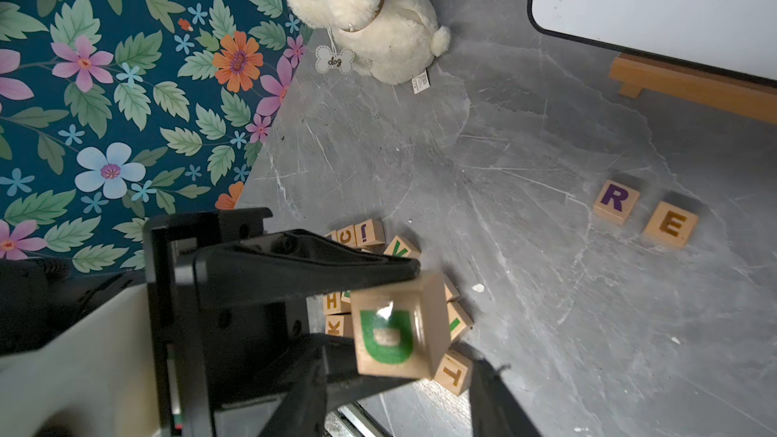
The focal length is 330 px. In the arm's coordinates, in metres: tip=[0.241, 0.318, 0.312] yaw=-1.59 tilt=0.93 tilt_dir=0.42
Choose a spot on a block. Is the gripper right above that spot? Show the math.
Block: at (400, 312)
Where the gripper would land: (416, 372)
Offset right in the picture ≈ -0.003 m
Offset up in the picture ≈ 0.018 m
Picture right, in the arm's axes = (cos(yaw), sin(yaw)) = (cos(-1.59), sin(-1.59)) = (-0.019, -1.000)
Picture up, in the arm's axes = (-sin(yaw), cos(yaw)) = (1.000, -0.019)
Move = offset right × picture right + offset up × picture up = -0.003 × (-0.019, -1.000) + 0.018 × (1.000, -0.019) = (0.018, 0.003) m
New position = tip + move = (0.241, 0.318) + (0.018, 0.003) = (0.259, 0.321) m
Distance to move = √(0.018² + 0.003²) = 0.018 m
Lined up (within 0.02 m)? 0.018 < 0.02, so yes
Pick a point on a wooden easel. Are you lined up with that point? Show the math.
Wooden easel: at (690, 88)
Where the gripper would land: (416, 372)
Offset right in the picture ≈ 0.159 m
Offset up in the picture ≈ 0.195 m
Picture right, in the arm's axes = (cos(yaw), sin(yaw)) = (cos(-1.59), sin(-1.59)) = (-0.019, -1.000)
Picture up, in the arm's axes = (-sin(yaw), cos(yaw)) = (1.000, -0.019)
Move = offset right × picture right + offset up × picture up = 0.159 × (-0.019, -1.000) + 0.195 × (1.000, -0.019) = (0.192, -0.163) m
New position = tip + move = (0.241, 0.318) + (0.192, -0.163) = (0.433, 0.155) m
Distance to move = √(0.192² + (-0.163)²) = 0.252 m
Lined up (within 0.02 m)? 0.252 ≥ 0.02, so no
